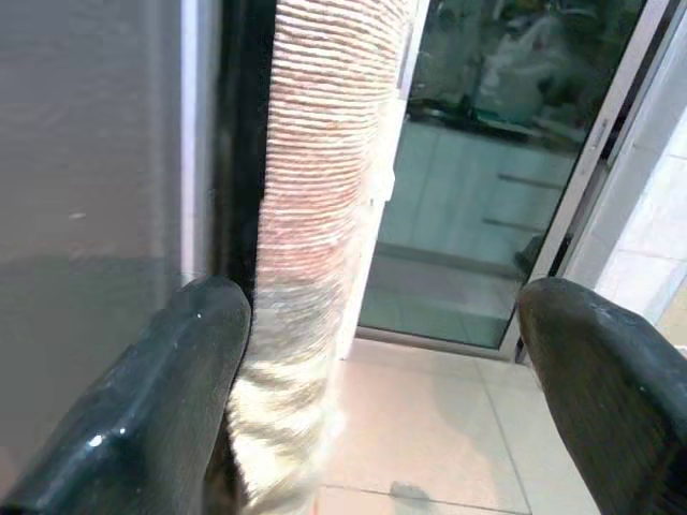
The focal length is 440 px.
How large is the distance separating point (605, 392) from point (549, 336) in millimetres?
19

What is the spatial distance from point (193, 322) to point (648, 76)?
4.331 ft

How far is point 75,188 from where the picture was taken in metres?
0.102

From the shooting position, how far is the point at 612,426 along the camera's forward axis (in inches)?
2.67

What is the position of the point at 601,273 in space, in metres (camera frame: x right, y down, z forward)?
(0.675, 0.028, 1.167)

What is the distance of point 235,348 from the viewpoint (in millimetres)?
90

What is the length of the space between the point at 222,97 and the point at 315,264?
46mm

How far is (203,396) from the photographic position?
0.072m

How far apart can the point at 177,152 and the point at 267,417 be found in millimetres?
80

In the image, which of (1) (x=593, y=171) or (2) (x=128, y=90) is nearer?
(2) (x=128, y=90)

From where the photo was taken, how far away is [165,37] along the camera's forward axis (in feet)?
0.301

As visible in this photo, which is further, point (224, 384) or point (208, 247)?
point (208, 247)

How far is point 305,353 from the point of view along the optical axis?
13.0 cm

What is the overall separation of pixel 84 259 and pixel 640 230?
4.243 feet

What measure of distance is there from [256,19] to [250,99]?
1.5 cm

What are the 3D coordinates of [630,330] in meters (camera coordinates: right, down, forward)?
(0.045, 0.011, 0.070)

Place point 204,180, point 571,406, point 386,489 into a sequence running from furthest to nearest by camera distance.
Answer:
1. point 386,489
2. point 204,180
3. point 571,406

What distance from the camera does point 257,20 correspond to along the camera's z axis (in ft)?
0.282

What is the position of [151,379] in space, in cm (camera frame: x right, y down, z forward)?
(-2.8, 1.6, 6.2)

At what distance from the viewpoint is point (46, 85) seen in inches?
3.56

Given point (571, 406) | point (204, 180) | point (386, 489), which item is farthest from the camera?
point (386, 489)

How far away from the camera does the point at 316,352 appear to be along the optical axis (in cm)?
13.3

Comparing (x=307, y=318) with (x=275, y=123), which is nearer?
(x=275, y=123)
